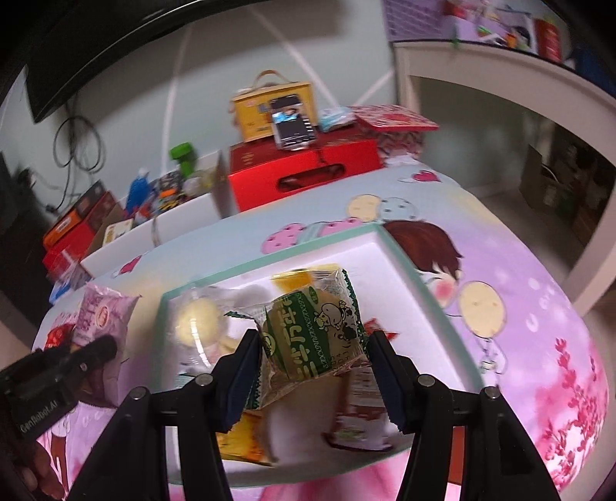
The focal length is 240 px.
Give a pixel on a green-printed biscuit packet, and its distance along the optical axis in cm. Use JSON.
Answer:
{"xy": [316, 335], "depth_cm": 11.5}

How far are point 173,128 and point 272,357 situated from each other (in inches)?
28.85

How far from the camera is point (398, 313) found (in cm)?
22.5

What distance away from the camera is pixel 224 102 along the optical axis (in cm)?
51.6

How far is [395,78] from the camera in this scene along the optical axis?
0.555m

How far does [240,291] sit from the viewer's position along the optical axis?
0.282 meters

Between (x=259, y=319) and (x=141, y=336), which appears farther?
(x=141, y=336)

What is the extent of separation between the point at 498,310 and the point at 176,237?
1.813ft

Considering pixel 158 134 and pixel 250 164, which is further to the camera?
pixel 158 134

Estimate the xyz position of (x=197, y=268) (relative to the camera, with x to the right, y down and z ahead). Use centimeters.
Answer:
(-17.5, -0.5, 33.1)

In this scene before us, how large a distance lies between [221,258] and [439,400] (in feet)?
1.097

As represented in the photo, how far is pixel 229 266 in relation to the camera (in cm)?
32.2

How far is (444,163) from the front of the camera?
2.812 feet

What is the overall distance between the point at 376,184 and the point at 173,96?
0.617 m

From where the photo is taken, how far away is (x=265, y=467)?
0.148 metres

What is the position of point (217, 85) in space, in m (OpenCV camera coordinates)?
(-0.266, -0.523, 0.471)

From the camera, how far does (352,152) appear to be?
0.465m

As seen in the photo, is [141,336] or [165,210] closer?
[141,336]
